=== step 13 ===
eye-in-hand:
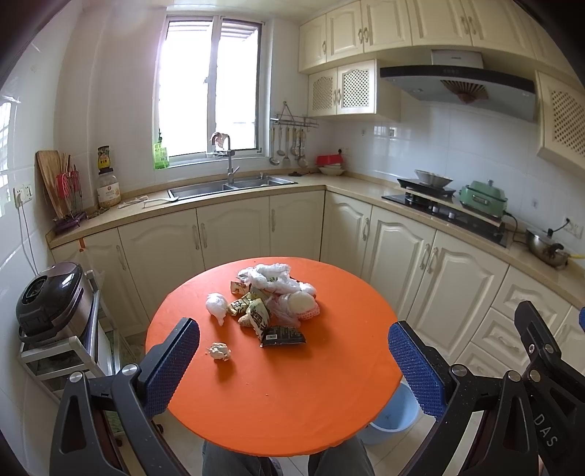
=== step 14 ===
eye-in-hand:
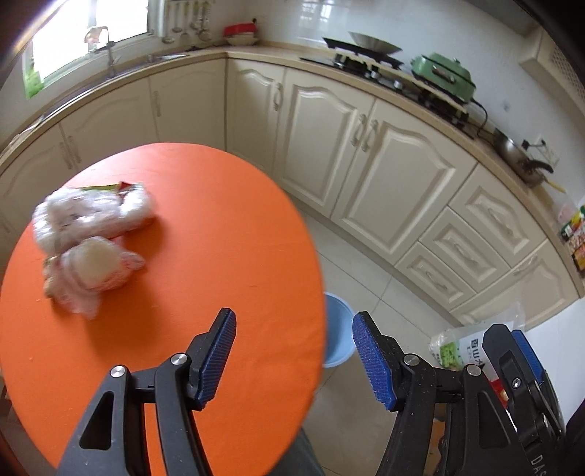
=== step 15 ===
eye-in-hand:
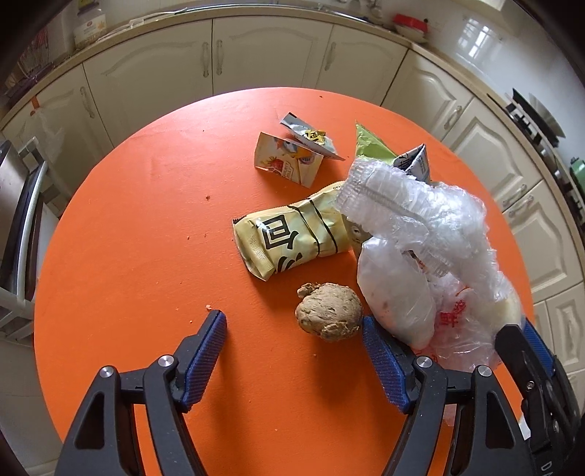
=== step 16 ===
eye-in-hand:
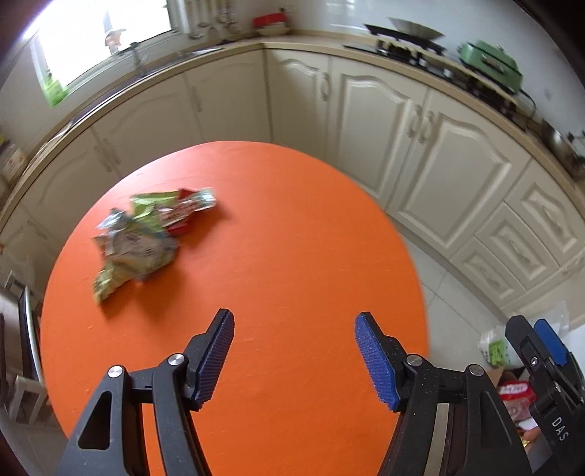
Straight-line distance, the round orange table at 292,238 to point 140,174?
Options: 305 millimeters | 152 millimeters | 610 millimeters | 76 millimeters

305 millimeters

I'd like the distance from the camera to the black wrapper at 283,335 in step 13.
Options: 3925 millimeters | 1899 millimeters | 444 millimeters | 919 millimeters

444 millimeters

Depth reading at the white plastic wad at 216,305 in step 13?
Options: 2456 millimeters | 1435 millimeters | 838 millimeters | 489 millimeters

489 millimeters

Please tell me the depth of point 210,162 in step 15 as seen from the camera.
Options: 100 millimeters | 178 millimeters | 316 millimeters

178 millimeters

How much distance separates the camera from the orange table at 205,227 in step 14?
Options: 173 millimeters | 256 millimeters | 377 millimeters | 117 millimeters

256 millimeters

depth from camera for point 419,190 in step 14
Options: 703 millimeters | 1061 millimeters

703 millimeters

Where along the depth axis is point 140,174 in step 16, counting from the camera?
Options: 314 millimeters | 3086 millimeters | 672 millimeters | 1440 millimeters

314 millimeters

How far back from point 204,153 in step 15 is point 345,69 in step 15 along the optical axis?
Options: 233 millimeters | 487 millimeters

487 millimeters

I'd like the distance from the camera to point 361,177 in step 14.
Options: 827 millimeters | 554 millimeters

827 millimeters

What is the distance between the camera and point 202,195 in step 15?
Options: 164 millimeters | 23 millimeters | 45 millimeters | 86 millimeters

164 millimeters

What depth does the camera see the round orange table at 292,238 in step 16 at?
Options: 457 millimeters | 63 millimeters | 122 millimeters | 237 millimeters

237 millimeters

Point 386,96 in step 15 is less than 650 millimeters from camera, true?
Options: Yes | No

No

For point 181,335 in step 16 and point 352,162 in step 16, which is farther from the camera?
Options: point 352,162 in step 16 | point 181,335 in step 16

point 352,162 in step 16

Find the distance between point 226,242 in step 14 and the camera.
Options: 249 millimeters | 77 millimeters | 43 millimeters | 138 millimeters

249 millimeters

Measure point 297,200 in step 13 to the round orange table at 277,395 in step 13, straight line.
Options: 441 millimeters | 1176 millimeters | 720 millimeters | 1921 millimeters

1176 millimeters

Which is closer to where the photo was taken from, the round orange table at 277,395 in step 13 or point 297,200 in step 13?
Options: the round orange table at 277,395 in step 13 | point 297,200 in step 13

the round orange table at 277,395 in step 13

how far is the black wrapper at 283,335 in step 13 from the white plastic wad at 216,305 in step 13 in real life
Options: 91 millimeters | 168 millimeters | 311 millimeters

168 millimeters

